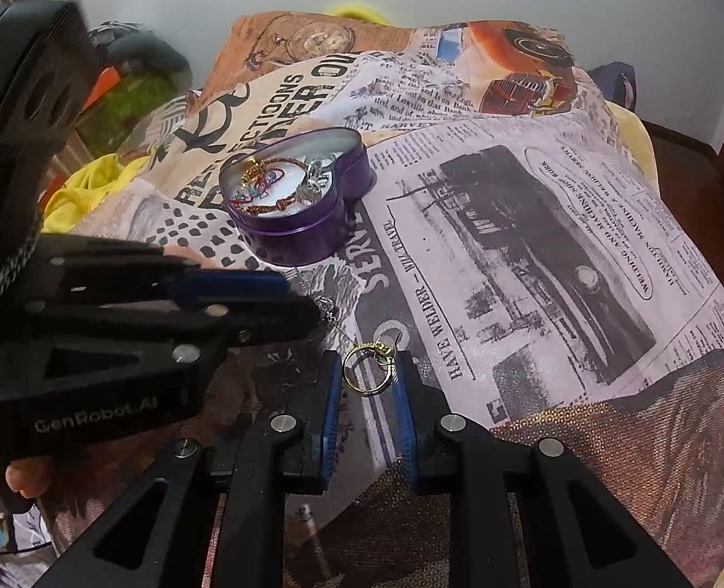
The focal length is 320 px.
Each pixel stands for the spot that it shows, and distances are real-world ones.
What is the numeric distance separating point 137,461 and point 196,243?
0.140 meters

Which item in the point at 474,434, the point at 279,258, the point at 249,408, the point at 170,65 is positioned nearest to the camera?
the point at 474,434

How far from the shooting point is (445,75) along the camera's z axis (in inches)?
11.42

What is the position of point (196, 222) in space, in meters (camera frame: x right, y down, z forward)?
(-0.119, -0.051, 0.207)

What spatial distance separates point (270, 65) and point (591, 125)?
491 millimetres

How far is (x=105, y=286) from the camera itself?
10.1cm

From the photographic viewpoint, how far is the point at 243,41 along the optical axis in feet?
1.591

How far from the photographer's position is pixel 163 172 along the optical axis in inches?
9.15

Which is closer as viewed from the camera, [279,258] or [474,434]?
[474,434]

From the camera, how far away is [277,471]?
0.065 metres

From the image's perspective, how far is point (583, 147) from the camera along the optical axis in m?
0.195

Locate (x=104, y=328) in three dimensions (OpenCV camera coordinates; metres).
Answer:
(-0.070, 0.010, 0.067)

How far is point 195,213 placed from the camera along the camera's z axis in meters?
0.218

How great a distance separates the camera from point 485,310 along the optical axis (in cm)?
13.1

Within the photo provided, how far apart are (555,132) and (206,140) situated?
323 millimetres

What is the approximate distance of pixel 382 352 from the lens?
13.3 cm

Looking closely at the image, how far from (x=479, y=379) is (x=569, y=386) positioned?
3.8cm

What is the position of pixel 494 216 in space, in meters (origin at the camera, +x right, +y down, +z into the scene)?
(0.074, -0.042, 0.164)

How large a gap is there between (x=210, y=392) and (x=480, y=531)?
126mm

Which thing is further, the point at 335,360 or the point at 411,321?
the point at 411,321

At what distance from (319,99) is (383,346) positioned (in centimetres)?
26.2

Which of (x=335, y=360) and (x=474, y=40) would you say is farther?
(x=474, y=40)

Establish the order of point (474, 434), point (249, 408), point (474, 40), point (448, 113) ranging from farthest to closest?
point (474, 40) → point (448, 113) → point (249, 408) → point (474, 434)
